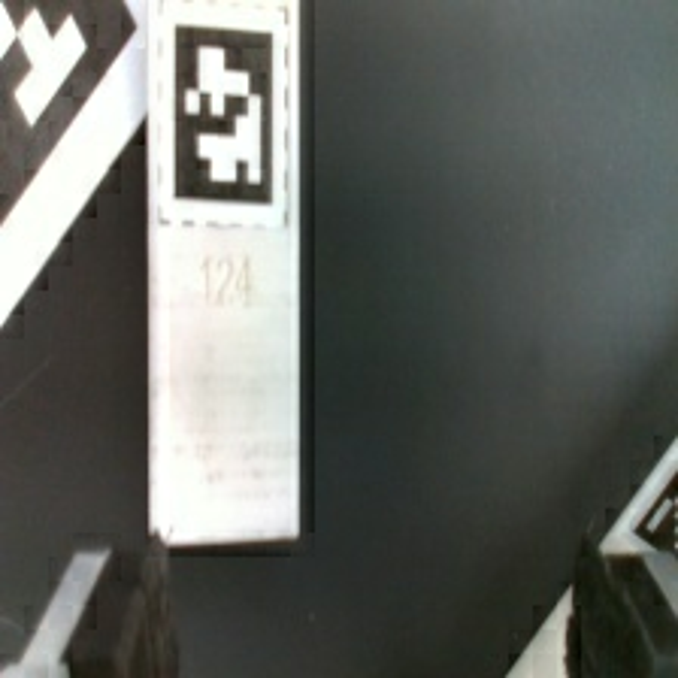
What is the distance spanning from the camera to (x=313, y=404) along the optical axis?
0.424 ft

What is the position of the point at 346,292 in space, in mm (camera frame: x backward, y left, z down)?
(-129, -1, -6)

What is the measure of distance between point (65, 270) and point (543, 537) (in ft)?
0.442

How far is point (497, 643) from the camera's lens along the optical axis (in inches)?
5.32

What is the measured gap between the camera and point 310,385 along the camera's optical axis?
0.129 m

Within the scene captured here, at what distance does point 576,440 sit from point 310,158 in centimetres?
8.7

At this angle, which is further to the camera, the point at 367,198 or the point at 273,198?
the point at 367,198

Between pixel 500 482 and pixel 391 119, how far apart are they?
2.53 inches

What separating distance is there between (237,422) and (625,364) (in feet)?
0.358

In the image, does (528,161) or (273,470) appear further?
(528,161)

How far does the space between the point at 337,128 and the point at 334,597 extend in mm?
72

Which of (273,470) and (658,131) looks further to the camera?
(658,131)

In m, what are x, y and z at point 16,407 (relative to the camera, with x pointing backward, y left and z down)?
(-0.123, 0.084, 0.011)

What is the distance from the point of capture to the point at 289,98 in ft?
0.317

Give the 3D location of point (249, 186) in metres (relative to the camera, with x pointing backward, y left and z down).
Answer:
(-0.096, 0.019, -0.017)

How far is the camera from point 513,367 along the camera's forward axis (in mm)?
134

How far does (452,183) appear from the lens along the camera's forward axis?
0.131m

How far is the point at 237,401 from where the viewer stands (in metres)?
0.097

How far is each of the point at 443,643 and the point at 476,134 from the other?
0.080 metres

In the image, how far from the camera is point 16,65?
0.394ft

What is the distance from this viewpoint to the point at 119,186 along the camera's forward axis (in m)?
0.123
